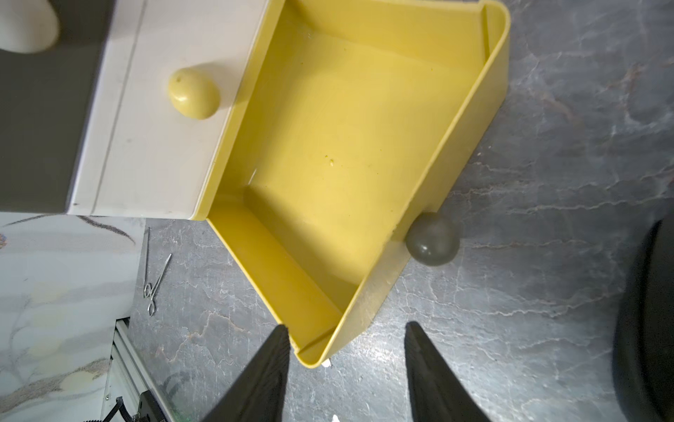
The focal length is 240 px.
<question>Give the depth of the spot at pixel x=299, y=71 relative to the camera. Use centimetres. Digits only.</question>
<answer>22.1</answer>
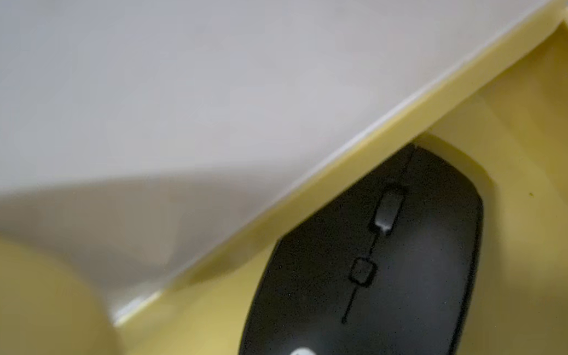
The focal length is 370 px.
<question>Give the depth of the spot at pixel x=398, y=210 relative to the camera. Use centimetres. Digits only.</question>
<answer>9.9</answer>
